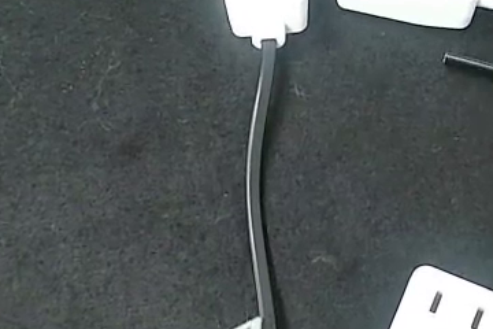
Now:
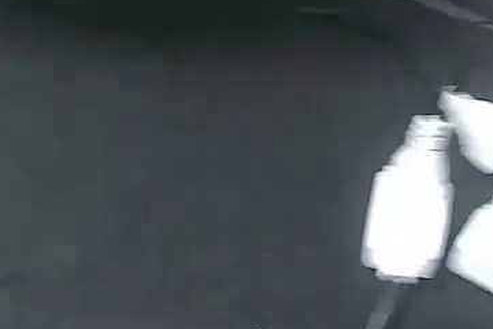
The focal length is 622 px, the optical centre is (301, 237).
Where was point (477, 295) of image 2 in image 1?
[375, 32]
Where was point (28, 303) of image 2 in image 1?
out of view
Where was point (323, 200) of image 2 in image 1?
out of view
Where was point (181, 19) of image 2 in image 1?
out of view
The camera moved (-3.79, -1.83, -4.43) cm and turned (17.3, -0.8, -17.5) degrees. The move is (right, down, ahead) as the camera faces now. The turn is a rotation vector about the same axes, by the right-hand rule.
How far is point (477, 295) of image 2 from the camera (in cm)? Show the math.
Same point in image 1: (375, 32)
Lens distortion: small
Corrected for the turn = (375, 32) rotated by (-17.3, 0.8, 17.5) degrees = (408, 255)
Parallax in x = 408 - 477 = -69 px
Pixels from centre = 408 - 301 = 107 px
Depth = (focal length · move right - pixels from centre · move ahead) / parallax = (622 · (-3.79) - 107 · (-4.43)) / (-69) = (-2357.38 - (-474.01)) / (-69) = -1883.37 / (-69) = 27.3 cm
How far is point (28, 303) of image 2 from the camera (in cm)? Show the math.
Same point in image 1: out of view, so can't triangulate
Depth ≈ 25.7 cm
